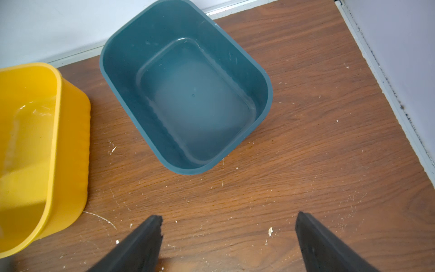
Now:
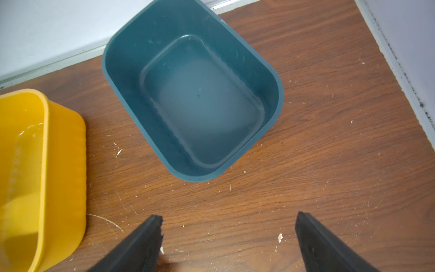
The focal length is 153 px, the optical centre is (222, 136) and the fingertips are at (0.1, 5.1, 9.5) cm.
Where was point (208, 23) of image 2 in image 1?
[204, 27]
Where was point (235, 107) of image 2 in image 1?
[229, 106]
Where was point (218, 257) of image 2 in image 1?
[210, 252]
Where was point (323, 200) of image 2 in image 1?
[311, 195]
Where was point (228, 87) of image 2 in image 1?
[221, 88]
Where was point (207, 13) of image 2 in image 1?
[203, 18]
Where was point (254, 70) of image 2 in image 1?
[246, 71]
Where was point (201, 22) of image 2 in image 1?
[197, 26]
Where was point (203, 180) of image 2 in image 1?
[196, 173]
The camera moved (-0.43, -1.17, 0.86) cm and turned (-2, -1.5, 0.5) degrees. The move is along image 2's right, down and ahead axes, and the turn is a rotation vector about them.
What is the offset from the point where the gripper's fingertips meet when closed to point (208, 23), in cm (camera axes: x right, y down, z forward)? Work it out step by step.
Same point in image 1: (204, 27)
Lens distortion: small
With the camera's turn undone = (204, 27) rotated by (2, 1.5, -0.5) degrees = (207, 19)
Disparity in y = 19 - 23 = -4 px, too small to triangulate
Estimated depth ~ 21.7 cm
Right of the camera ~ -2.0 cm
Down from the camera ~ -15.1 cm
From the fingertips = (right, down, depth) - fingertips = (-2.0, -15.1, 21.7) - (0.1, 5.1, 9.5) = (-2.1, -20.2, 12.2) cm
Between the fingers? no
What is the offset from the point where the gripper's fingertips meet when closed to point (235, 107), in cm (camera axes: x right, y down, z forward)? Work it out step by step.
Same point in image 1: (229, 106)
Lens distortion: small
With the camera's turn undone = (229, 106) rotated by (2, 1.5, -0.5) degrees = (233, 100)
Disparity in y = 100 - 107 = -7 px, too small to triangulate
Estimated depth ~ 24.5 cm
Right of the camera ~ 2.2 cm
Down from the camera ~ -4.4 cm
From the fingertips = (right, down, depth) - fingertips = (2.2, -4.4, 24.5) - (0.1, 5.1, 9.5) = (2.1, -9.5, 15.0) cm
Between the fingers? no
